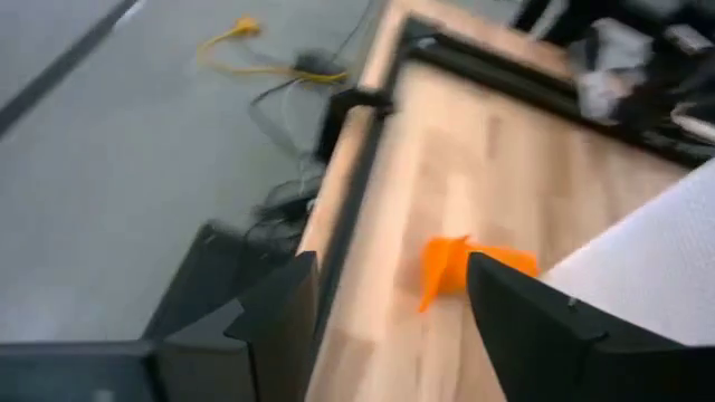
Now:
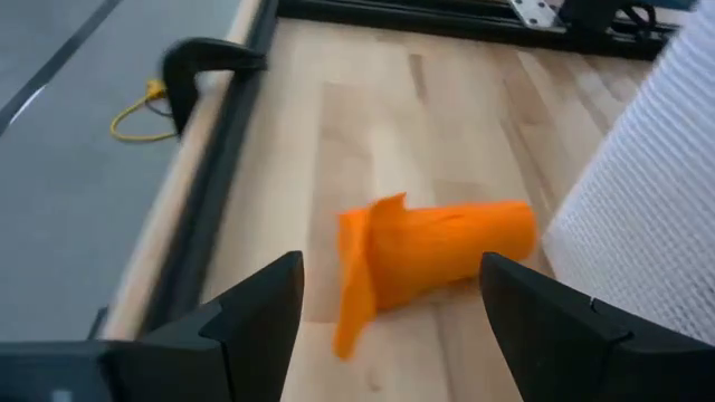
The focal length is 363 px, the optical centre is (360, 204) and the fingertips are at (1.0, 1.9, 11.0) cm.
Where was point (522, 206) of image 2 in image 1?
[531, 256]
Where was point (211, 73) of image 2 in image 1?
[355, 107]
